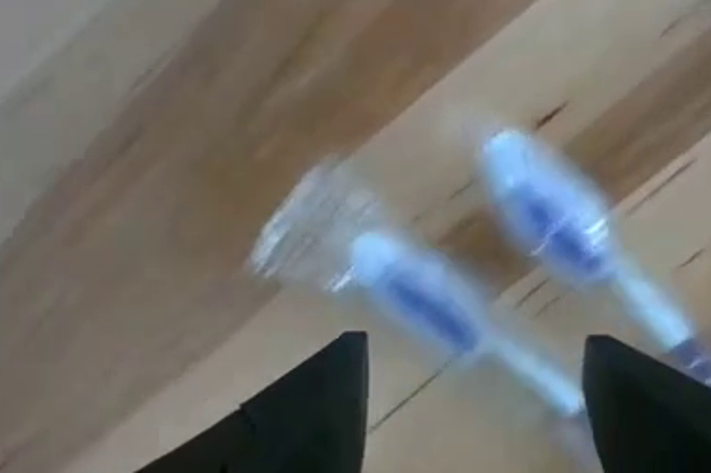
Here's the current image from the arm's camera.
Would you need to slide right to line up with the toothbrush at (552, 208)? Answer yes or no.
Yes.

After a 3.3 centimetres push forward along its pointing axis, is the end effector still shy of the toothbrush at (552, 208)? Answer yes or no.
No.

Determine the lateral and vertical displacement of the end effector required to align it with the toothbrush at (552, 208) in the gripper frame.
Right by 1.6 centimetres, up by 2.5 centimetres.

